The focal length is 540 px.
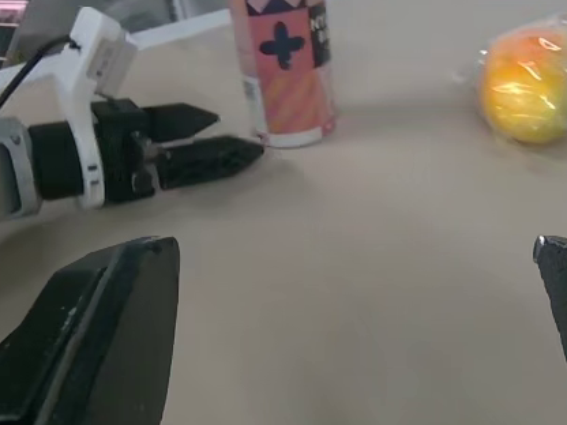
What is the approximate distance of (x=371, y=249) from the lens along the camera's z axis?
25.8 centimetres

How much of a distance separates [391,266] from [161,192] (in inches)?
6.46

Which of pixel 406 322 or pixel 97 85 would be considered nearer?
pixel 406 322

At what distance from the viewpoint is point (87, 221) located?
32.7 cm

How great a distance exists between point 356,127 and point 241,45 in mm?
96

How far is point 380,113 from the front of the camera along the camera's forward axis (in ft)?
1.27

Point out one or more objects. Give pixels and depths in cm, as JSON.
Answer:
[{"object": "wrapped orange fruit", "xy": [536, 87], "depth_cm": 31.0}]

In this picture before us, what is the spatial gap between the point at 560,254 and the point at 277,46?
0.934 ft

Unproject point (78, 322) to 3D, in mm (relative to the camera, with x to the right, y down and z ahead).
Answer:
(-24, 13, 65)

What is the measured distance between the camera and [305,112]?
1.209ft

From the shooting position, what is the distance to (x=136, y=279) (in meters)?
0.07

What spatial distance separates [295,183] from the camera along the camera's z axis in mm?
326

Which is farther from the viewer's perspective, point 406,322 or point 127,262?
point 406,322

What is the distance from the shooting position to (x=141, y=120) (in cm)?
33.1

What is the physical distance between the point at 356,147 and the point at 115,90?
6.13 inches

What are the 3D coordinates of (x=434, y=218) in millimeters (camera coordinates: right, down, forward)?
(78, 3, 272)

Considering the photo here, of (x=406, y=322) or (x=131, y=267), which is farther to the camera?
(x=406, y=322)

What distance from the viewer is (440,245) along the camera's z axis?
25.1 centimetres
